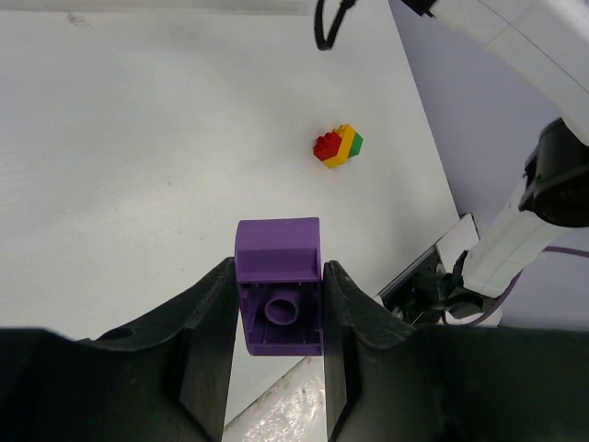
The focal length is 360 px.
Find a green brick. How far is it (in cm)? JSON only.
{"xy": [356, 143], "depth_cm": 54.2}
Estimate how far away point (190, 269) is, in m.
0.380
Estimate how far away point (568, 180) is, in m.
0.300
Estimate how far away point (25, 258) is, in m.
0.291
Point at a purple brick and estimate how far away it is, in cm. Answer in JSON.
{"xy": [277, 250], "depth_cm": 13.1}
